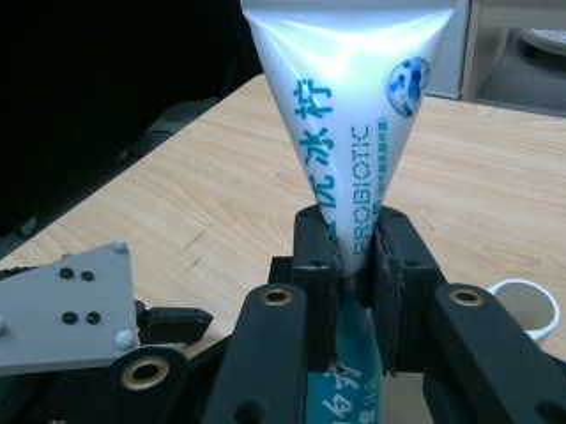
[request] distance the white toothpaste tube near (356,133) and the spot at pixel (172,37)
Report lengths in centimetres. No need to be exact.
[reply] approx. 164 centimetres
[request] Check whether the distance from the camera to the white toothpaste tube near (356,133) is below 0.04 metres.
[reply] nope
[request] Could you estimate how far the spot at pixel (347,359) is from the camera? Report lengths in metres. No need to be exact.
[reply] approx. 0.10 metres
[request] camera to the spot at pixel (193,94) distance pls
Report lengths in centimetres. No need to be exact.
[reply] approx. 169 centimetres
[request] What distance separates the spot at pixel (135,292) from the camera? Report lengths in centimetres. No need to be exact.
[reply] approx. 30 centimetres
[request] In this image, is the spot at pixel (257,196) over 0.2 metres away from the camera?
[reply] yep
